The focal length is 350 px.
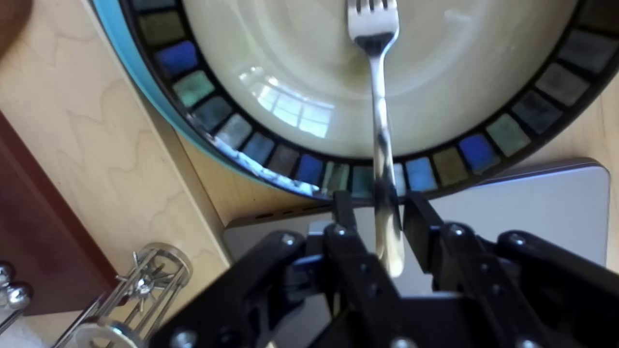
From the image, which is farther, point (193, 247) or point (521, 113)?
point (193, 247)

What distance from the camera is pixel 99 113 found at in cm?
23.1

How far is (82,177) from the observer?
0.259m

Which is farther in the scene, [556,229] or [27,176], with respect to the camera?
[27,176]

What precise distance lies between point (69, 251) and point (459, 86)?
304 mm

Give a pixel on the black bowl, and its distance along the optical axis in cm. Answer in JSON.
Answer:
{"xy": [310, 169], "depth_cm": 18.2}

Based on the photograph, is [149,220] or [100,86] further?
[149,220]

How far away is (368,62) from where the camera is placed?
0.188m

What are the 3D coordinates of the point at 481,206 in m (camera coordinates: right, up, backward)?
(0.105, -0.019, -0.220)

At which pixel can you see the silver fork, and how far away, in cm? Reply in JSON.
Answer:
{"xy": [379, 106], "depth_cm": 16.6}

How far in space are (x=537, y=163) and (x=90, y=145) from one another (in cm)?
29.1

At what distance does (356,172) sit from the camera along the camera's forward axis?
0.603 ft

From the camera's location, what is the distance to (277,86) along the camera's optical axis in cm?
19.2

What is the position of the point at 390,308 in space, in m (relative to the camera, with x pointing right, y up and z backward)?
(0.018, -0.030, -0.080)

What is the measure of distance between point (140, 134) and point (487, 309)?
225 millimetres

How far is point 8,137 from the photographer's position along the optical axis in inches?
9.58

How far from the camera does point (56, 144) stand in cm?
24.8

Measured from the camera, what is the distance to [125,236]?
282 mm

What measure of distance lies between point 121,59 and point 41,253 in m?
0.186
